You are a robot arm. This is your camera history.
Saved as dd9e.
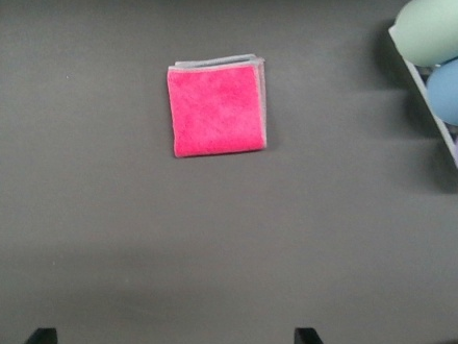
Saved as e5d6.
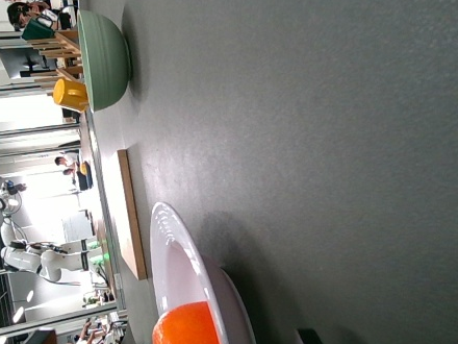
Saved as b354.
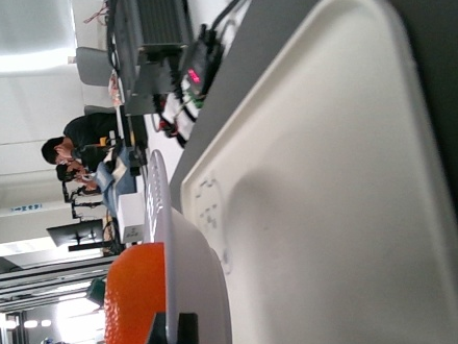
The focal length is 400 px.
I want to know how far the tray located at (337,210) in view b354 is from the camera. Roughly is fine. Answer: 20 centimeters.
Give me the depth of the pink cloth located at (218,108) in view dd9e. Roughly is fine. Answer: 53 centimeters from the camera.
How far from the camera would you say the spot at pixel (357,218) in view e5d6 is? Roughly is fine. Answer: Around 15 centimeters.
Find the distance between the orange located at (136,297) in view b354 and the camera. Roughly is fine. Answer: It's 17 centimeters away.
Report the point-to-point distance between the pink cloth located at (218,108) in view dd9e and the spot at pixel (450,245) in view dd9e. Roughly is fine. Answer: Around 36 centimeters.
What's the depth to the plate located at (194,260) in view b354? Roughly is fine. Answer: Roughly 18 centimeters from the viewpoint.
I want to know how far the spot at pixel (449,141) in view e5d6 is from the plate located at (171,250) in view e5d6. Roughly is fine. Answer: Best guess: 26 centimeters.
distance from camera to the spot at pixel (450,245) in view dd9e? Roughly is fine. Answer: I'd say 56 centimeters.
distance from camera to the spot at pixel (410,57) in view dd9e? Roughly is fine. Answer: It's roughly 47 centimeters from the lens.
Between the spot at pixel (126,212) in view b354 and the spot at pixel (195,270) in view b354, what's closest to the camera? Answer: The spot at pixel (195,270) in view b354 is the nearer one.
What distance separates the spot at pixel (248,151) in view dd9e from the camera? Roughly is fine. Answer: 55 centimeters from the camera.
